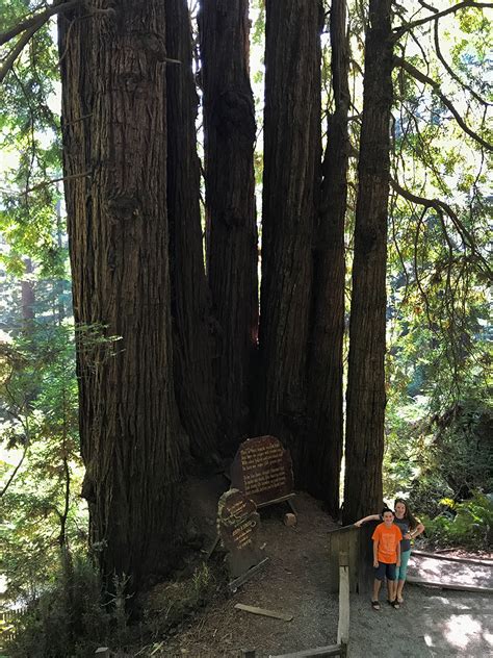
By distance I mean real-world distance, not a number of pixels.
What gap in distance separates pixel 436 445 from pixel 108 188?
7.84 meters

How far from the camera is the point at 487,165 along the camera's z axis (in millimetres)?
6977

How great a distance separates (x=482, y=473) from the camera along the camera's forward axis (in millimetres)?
9359

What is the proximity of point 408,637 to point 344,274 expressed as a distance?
14.4 ft

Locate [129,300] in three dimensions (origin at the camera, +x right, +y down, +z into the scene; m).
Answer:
(-1.16, -0.28, 5.12)

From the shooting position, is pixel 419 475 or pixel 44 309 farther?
pixel 44 309

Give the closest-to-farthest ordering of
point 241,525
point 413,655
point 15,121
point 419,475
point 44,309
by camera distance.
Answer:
point 413,655
point 241,525
point 15,121
point 419,475
point 44,309

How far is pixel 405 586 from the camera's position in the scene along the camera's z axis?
17.3ft

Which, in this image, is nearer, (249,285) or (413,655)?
(413,655)

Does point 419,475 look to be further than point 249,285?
Yes

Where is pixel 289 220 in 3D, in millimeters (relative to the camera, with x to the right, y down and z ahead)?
(578, -1455, 6945)

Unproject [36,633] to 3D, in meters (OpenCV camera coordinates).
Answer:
(-1.75, 2.54, 4.34)

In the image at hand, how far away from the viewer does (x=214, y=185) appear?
708 cm

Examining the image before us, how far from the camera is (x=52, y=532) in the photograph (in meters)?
6.09

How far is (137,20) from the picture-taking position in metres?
4.95

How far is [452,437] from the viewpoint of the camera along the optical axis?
32.3 feet

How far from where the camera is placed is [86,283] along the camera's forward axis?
5.23 meters

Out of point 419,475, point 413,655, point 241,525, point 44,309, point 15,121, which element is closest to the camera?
point 413,655

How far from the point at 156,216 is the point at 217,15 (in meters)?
3.66

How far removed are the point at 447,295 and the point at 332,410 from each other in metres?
2.15

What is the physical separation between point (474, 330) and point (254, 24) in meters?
7.00

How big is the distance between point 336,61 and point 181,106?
239 centimetres

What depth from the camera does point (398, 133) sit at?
27.2 feet
